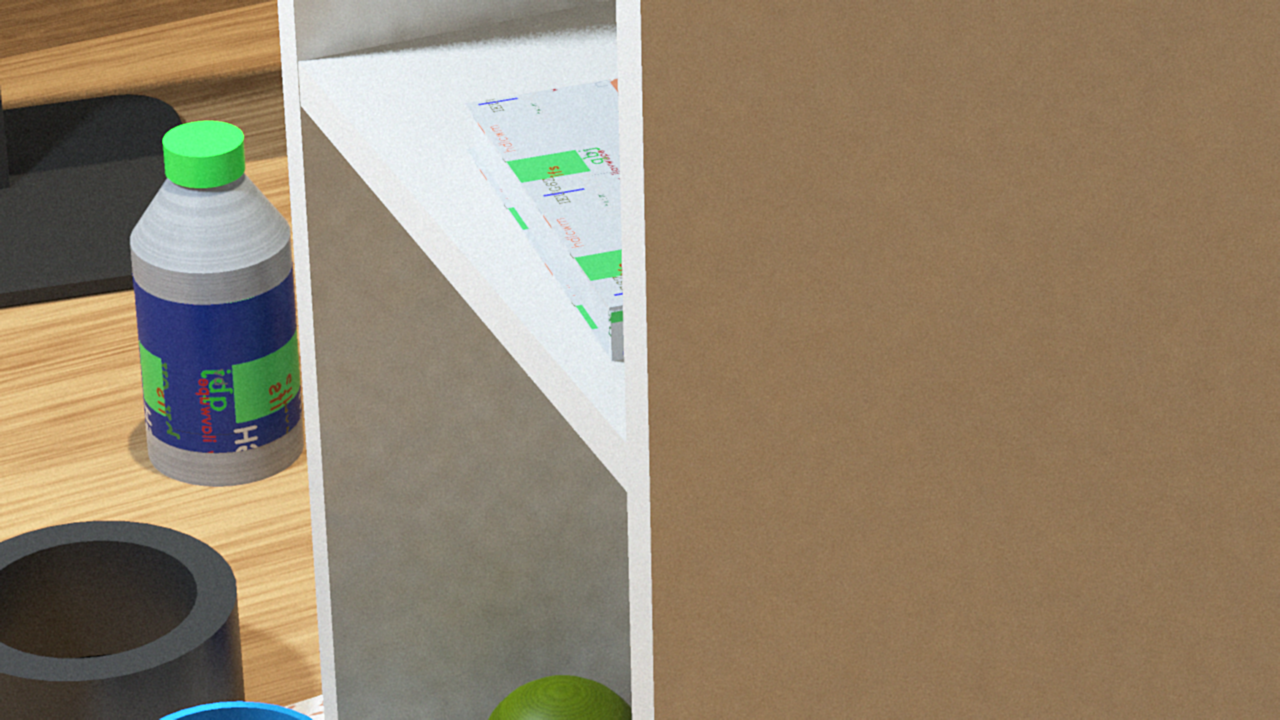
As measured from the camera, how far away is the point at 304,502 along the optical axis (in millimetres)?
1647

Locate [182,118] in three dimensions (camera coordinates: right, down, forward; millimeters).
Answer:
(-205, -108, 1939)

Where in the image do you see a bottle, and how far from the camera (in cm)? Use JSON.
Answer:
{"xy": [216, 317], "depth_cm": 162.2}

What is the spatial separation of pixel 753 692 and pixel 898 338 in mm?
106

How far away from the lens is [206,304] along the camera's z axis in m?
1.62

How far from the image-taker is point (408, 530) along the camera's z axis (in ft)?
4.65

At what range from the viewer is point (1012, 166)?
1108 millimetres

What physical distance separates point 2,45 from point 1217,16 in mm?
3165

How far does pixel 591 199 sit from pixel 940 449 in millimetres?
131

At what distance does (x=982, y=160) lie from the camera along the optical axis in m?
1.10

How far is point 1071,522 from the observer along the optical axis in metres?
1.17

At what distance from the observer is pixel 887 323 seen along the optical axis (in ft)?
3.65

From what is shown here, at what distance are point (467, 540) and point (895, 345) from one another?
1.112 feet

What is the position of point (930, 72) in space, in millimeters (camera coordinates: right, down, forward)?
(73, -72, 1084)

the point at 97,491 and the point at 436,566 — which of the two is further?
the point at 97,491

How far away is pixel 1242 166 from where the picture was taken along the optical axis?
44.81 inches

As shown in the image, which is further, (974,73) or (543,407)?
(543,407)

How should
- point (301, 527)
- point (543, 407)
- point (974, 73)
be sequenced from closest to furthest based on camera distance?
point (974, 73), point (543, 407), point (301, 527)
